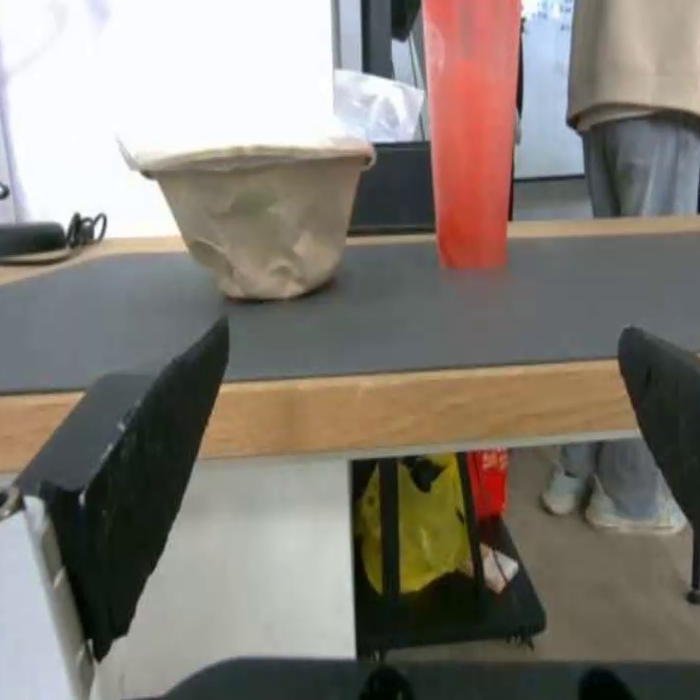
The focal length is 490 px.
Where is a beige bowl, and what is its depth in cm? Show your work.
Location: (262, 214)
Edges: (256, 148), (267, 298)
Span in pixels = sqrt((267 - 256)**2 + (298 - 148)**2) = 150 px
Real span ~ 8.1 cm
Depth = focal length * real span / span in pixels = 490 * 8.1 / 150 = 26.5 cm
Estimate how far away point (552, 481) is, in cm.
158.0
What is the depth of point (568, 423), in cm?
21.1
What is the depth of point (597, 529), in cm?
148.5
